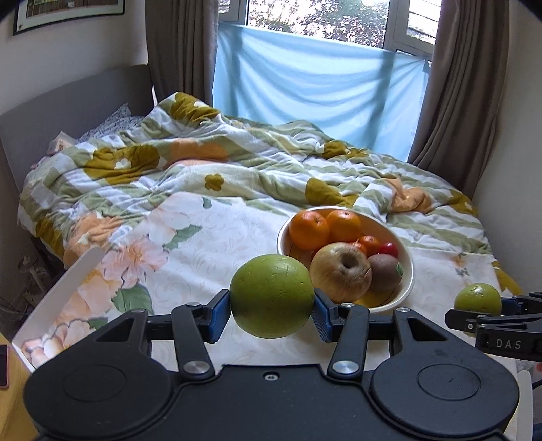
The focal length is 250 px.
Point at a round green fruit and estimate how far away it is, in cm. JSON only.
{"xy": [271, 296], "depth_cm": 11.9}
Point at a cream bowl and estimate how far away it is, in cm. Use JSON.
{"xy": [408, 285], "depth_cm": 28.6}
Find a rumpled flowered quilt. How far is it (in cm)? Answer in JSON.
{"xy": [210, 163], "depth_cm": 82.5}
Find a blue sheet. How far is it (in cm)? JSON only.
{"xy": [315, 88], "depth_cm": 128.7}
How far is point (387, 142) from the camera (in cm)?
135.9
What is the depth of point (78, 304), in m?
0.250
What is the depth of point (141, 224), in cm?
37.1
